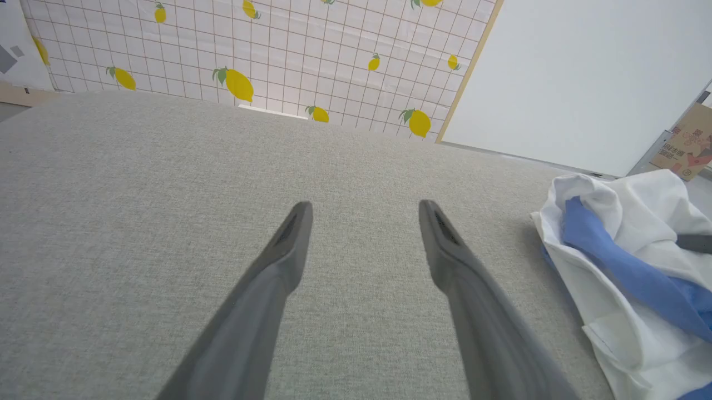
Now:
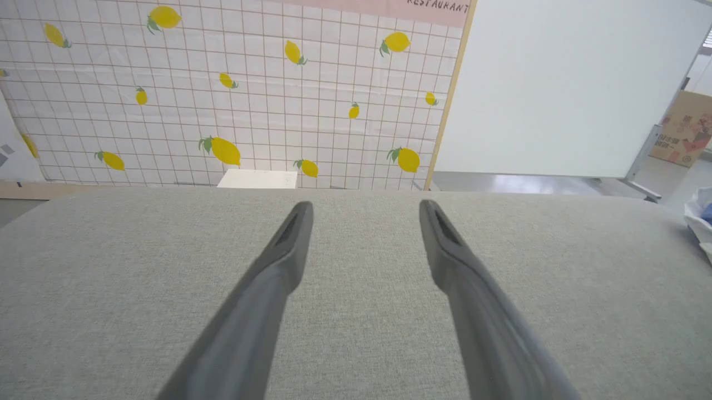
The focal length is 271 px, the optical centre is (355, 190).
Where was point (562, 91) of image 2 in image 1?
[583, 79]
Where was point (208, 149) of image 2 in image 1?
[221, 80]
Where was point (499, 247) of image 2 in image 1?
[501, 194]
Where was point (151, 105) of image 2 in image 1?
[169, 24]
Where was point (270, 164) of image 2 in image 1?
[282, 105]
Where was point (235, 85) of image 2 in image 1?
[257, 16]
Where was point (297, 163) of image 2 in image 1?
[309, 109]
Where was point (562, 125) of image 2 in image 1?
[575, 114]
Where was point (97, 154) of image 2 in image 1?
[108, 69]
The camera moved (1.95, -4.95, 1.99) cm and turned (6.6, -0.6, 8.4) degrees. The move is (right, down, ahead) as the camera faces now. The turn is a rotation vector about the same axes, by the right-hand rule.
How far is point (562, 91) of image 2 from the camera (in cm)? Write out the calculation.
Same point in image 1: (583, 79)
Lens distortion: too large to triangulate
Estimated depth: about 105.1 cm
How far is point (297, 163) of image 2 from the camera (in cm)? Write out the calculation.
Same point in image 1: (309, 109)
Lens distortion: small
Without the rotation = (309, 109) rotated by (-6.6, 0.6, -8.4) degrees = (304, 149)
Parallax in y = 149 - 163 = -14 px
Pixels from centre = 149 - 190 = -41 px
Depth = (focal length * move down - pixels from centre * move ahead) / parallax = (271 * (-4.95) - (-41) * 1.99) / (-14) = (-1341.45 - (-81.59)) / (-14) = -1259.86 / (-14) = 90.0 cm
